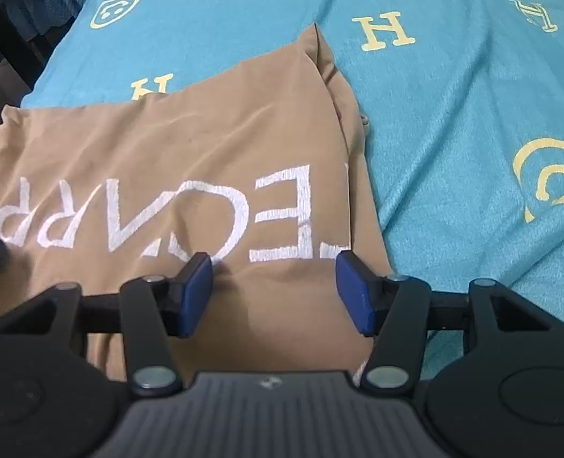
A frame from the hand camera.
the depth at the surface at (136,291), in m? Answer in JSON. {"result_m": 0.093}
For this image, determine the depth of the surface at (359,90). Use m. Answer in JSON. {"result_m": 0.246}
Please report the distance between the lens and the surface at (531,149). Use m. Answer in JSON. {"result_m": 0.199}
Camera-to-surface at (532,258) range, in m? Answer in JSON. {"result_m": 0.163}
